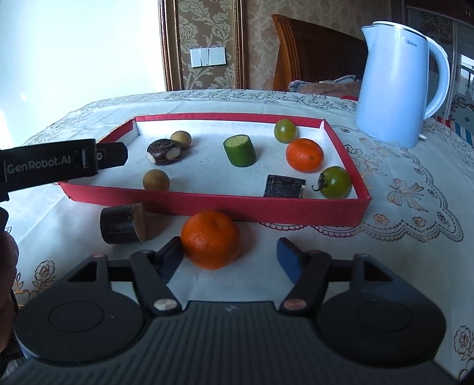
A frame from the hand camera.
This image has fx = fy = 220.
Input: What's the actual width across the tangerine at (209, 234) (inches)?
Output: 1.4 in
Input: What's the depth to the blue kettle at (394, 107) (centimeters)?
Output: 29.8 cm
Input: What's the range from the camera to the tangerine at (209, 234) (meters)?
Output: 0.123 m
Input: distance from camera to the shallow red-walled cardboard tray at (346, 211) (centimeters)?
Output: 16.7 cm
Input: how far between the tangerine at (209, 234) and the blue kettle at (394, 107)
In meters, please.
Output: 0.393 m
